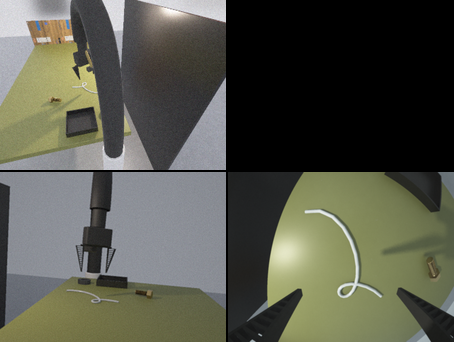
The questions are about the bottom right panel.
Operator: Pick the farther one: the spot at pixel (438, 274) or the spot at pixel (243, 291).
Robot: spot at pixel (243, 291)
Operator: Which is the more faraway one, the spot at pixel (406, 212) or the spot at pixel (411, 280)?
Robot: spot at pixel (411, 280)
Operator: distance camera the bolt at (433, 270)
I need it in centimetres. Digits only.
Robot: 14.1
